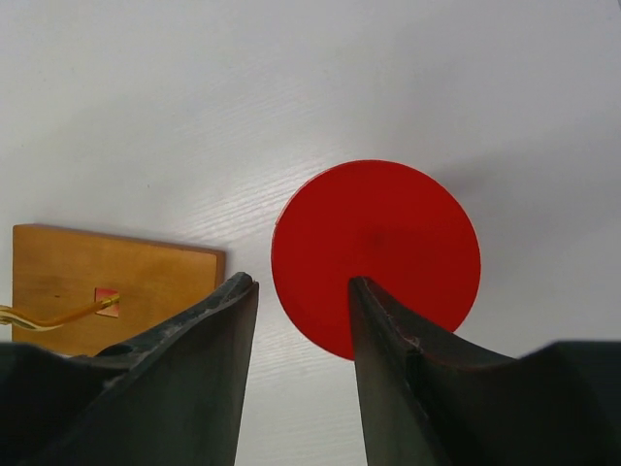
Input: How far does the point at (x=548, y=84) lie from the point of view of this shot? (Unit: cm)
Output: around 28.9 cm
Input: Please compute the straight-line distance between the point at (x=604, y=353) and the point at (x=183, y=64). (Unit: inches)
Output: around 14.6 in
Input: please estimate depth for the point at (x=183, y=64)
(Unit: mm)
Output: around 339 mm
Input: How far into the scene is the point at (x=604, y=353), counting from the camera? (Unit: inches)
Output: around 1.3 in
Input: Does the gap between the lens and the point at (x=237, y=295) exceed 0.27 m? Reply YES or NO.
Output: NO
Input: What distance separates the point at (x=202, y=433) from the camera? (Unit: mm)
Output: around 74 mm
